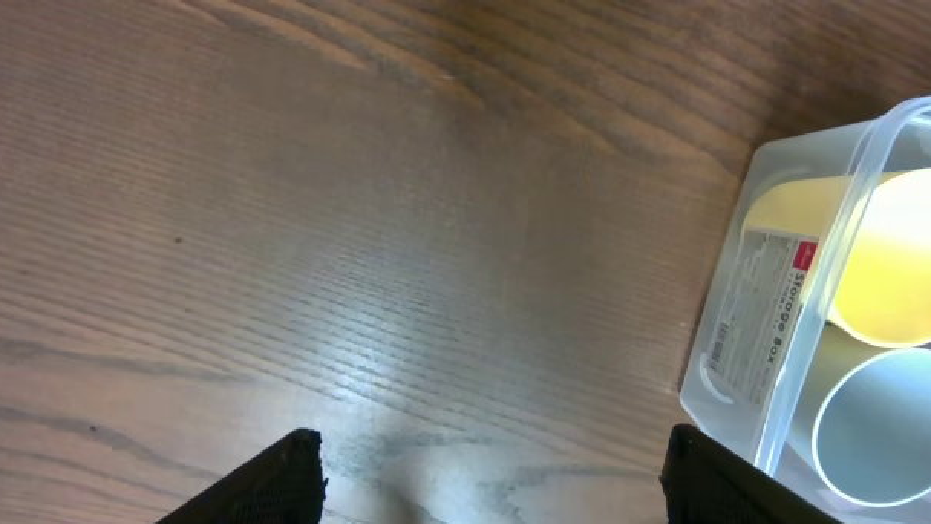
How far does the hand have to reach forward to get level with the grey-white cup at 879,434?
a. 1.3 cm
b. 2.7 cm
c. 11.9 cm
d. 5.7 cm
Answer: c.
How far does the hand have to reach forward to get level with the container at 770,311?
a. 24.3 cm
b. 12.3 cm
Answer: b.
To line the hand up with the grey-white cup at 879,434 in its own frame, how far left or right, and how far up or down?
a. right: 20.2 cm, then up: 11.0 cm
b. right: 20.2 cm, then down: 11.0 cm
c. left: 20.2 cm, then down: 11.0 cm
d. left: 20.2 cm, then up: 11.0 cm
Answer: b.
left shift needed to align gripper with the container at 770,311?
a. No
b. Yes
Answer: a.
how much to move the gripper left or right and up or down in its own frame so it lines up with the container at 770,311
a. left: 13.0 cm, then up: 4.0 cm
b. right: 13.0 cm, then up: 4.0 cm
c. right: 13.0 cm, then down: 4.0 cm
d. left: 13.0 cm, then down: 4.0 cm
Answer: c.
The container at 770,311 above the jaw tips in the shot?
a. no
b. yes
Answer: b.
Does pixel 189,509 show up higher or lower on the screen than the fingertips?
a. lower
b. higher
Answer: a.
